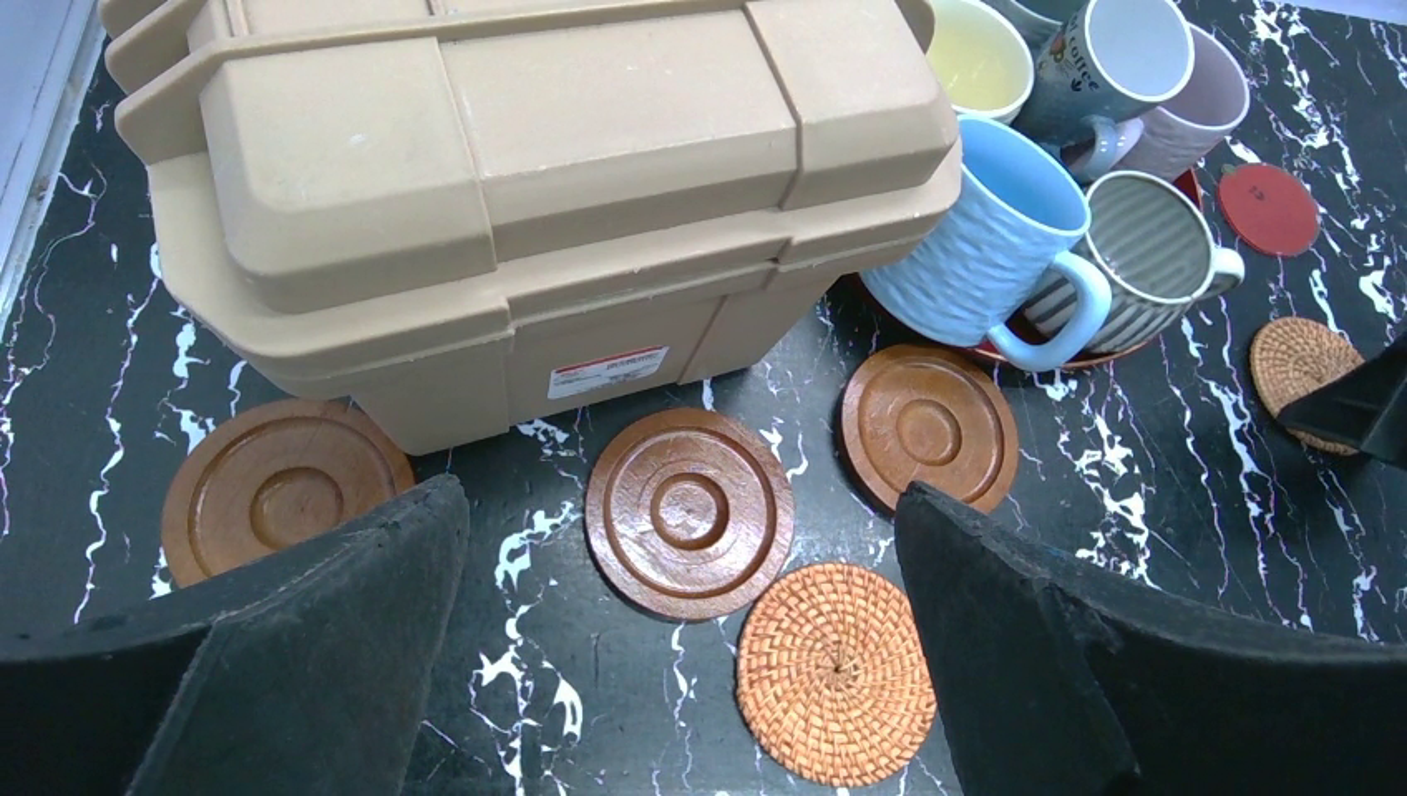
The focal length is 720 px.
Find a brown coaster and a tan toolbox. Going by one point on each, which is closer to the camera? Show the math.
Brown coaster: pixel (296, 468), depth ≈ 34.3 cm
Tan toolbox: pixel (515, 206), depth ≈ 18.2 cm
Compare the depths: 18.2 < 34.3
Closer to the camera: tan toolbox
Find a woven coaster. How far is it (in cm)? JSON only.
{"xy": [1301, 355], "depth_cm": 49.3}
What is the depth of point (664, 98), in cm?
19.3
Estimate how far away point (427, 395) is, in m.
0.275
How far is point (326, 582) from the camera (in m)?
0.092
